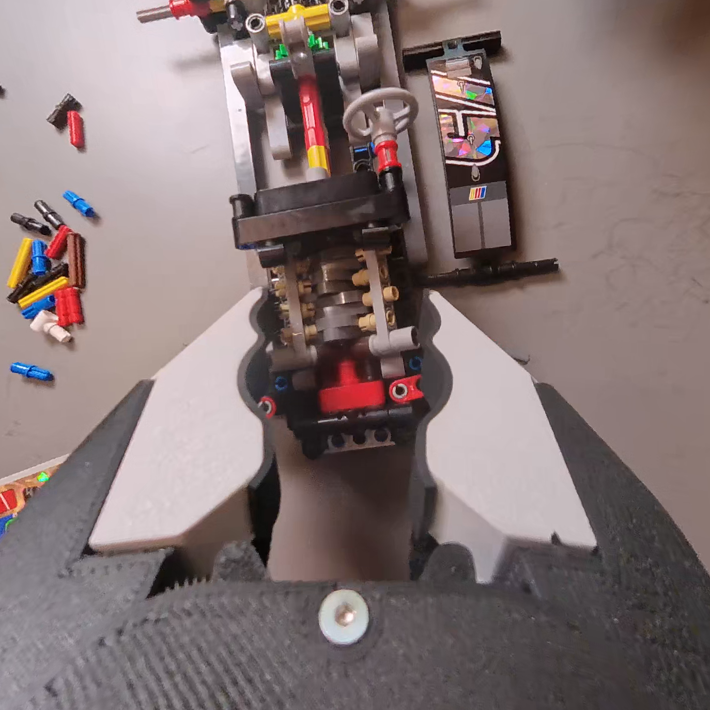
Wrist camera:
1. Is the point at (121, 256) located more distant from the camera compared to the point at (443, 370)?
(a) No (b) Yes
b
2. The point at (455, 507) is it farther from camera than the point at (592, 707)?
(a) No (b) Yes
b
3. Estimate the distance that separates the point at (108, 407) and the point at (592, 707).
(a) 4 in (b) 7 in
b
